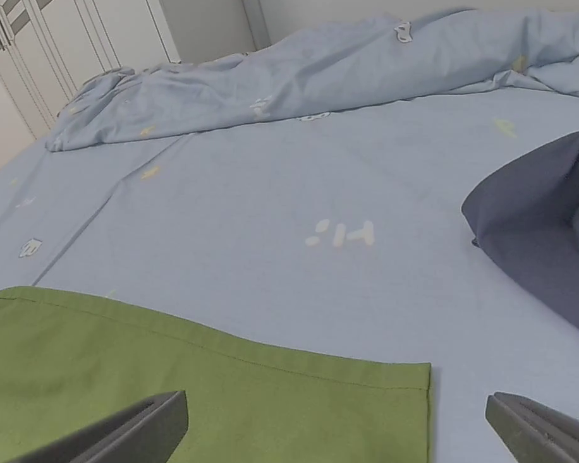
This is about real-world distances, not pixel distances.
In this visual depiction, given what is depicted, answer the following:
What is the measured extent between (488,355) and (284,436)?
0.11 meters

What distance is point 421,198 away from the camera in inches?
9.67

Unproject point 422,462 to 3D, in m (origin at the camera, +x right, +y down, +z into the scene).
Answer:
(0.054, 0.098, 0.113)

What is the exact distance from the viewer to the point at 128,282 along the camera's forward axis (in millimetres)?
263

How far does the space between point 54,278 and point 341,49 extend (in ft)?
1.53

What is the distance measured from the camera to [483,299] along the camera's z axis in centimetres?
16.5

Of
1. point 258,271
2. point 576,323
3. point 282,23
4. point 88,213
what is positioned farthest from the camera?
point 282,23

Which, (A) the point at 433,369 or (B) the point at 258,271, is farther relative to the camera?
(B) the point at 258,271

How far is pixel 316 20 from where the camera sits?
1243 millimetres

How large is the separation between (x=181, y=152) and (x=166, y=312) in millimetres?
285

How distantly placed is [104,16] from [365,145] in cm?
129.4

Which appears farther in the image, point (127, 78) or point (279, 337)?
point (127, 78)

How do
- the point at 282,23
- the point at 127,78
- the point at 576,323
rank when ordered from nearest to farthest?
the point at 576,323 < the point at 127,78 < the point at 282,23

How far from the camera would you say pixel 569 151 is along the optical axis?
0.442 ft

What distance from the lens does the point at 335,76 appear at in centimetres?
41.8

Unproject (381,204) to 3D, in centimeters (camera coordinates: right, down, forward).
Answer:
(7.2, -2.1, 25.1)

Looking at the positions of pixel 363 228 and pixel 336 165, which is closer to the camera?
pixel 363 228

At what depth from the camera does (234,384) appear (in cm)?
16.9

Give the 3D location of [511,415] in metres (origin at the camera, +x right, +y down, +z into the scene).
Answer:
(0.058, 0.049, 0.067)

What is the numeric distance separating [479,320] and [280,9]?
4.982ft

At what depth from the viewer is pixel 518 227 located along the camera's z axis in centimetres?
16.5

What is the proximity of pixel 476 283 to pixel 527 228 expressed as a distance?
46 mm

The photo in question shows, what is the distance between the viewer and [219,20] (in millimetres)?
1190
